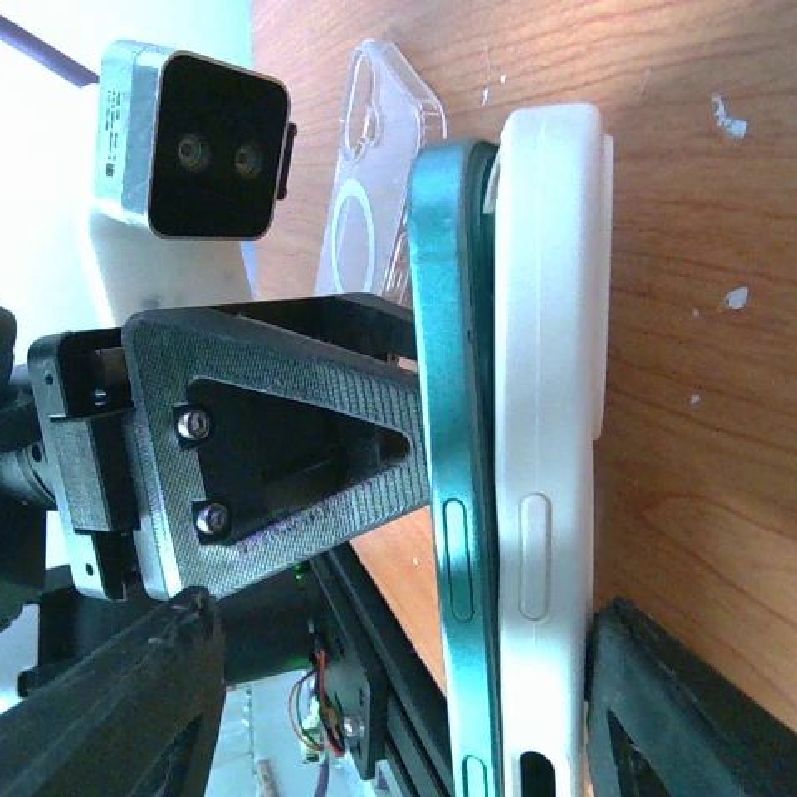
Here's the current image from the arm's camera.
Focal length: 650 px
To line up with the white phone case seen at (557, 153), does the gripper go right or left?
Options: right | left
right
Does the distance from the fingertips to the teal phone seen at (450, 231), in a straight line, come to at most 10 cm?
Options: No | Yes
Yes
To narrow the gap to the white phone case seen at (557, 153), which vertical direction should the gripper move in the picture?
Options: up | down
up
